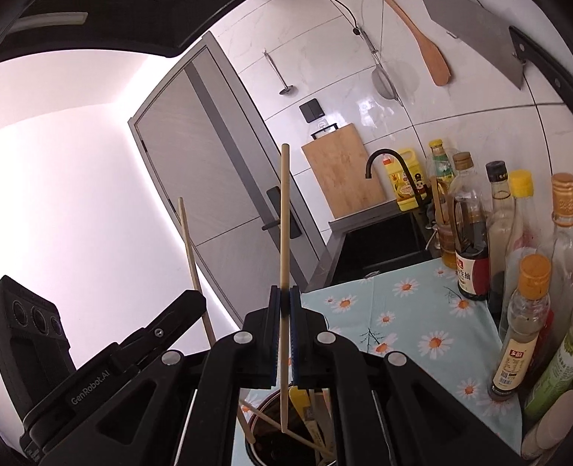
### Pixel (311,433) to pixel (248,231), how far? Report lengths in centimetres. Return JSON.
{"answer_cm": 118.7}

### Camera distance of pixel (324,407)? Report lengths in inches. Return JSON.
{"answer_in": 6.6}

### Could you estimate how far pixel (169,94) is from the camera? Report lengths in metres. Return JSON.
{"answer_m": 1.102}

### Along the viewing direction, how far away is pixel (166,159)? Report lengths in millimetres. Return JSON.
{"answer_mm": 1299}

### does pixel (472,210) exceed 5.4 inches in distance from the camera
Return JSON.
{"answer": true}

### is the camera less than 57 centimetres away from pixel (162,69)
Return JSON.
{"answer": false}

